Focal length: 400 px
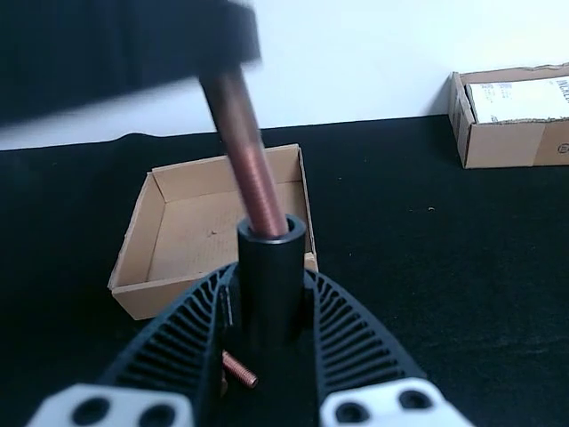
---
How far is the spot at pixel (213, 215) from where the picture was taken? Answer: 15.7 inches.
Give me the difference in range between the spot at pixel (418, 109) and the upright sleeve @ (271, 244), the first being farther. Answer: 14.2 inches.
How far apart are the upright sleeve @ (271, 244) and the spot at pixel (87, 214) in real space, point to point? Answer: 15.5 inches.
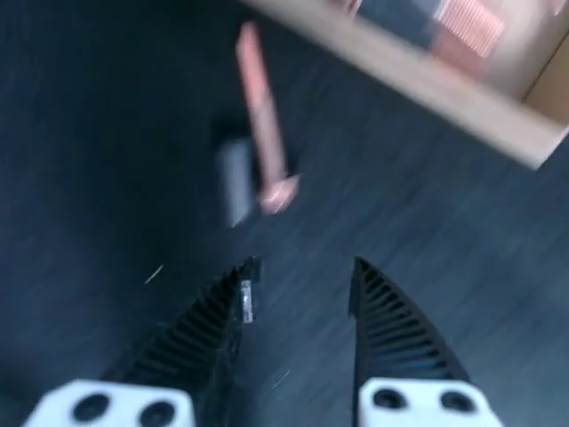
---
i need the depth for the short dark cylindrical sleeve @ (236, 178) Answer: 8.1 inches.
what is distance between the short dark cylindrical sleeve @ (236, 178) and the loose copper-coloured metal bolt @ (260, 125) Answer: 1.2 inches.
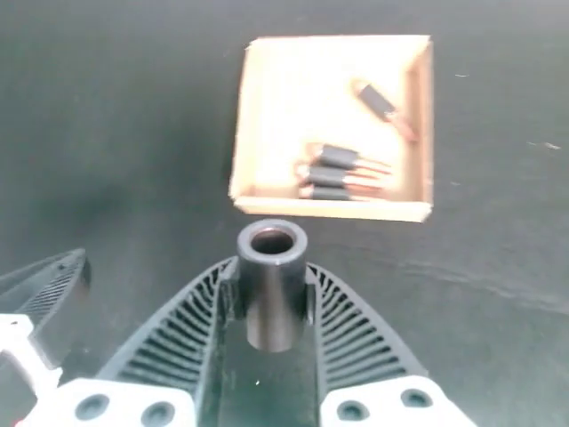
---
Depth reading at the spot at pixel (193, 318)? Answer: 4.2 inches.
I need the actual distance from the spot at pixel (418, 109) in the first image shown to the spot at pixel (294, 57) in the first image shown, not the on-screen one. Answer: 6.1 inches.
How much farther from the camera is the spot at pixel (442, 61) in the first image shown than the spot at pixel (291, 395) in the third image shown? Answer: 4.0 inches.
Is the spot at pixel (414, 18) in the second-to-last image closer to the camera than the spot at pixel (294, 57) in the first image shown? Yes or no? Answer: Yes.
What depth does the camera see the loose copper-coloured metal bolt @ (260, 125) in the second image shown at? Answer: 7.8 inches.
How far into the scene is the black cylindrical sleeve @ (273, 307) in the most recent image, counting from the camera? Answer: 4.9 inches.
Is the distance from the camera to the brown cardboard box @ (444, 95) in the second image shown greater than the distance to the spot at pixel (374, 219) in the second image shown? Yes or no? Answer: No.
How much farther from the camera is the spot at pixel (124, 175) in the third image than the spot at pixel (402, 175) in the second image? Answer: 8.1 inches.
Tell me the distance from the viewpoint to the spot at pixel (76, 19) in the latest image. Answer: 18.6 inches.
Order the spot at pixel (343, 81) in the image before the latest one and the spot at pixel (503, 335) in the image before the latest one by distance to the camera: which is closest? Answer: The spot at pixel (343, 81) in the image before the latest one.
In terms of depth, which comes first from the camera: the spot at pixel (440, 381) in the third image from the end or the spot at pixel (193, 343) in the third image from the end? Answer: The spot at pixel (193, 343) in the third image from the end.
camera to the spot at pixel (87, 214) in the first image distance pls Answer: 17.3 inches.
